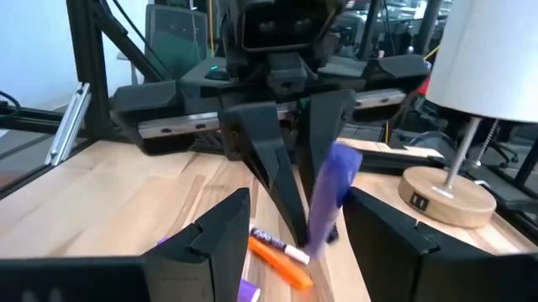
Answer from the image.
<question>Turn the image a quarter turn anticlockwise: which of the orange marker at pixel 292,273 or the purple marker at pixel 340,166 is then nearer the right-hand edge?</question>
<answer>The orange marker.</answer>
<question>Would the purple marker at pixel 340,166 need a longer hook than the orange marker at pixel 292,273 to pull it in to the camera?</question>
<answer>No.</answer>
